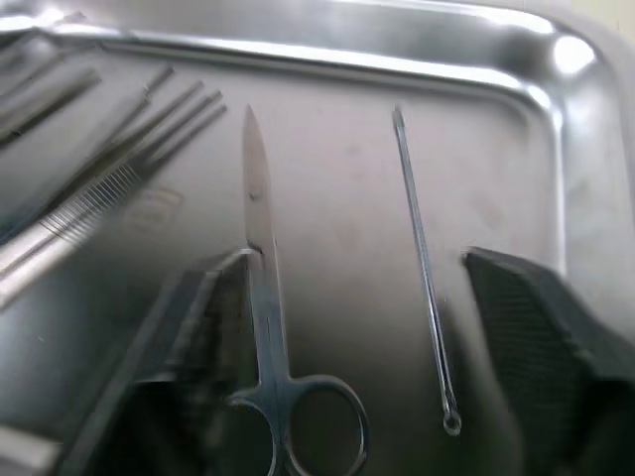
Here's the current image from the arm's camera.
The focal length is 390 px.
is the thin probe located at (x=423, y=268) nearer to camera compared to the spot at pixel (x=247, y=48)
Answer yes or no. yes
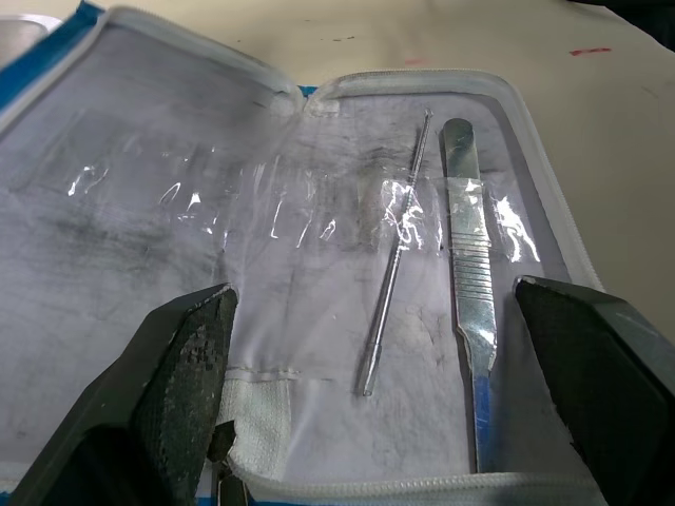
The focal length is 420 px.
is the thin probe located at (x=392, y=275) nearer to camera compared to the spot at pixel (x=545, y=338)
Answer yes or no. no
